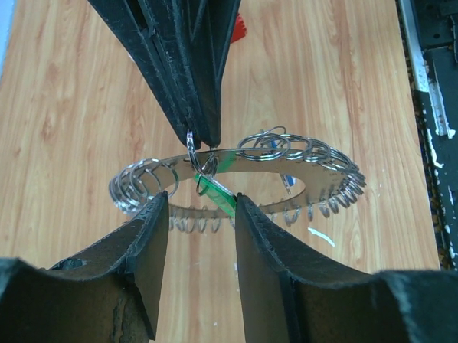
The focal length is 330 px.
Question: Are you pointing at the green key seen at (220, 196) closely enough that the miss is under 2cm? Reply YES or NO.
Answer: YES

